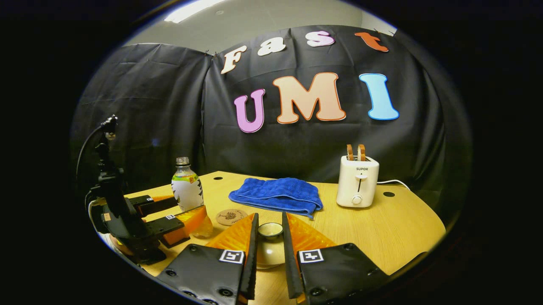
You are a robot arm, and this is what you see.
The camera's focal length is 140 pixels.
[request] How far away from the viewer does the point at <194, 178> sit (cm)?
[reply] 21.6 centimeters.
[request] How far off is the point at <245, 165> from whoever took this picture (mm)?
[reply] 906 millimeters.
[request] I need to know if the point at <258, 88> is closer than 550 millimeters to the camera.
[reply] No.
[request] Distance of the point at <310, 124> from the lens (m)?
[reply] 0.651 meters.
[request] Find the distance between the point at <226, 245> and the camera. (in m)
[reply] 0.069 meters.
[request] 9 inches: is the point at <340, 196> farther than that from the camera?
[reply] Yes.
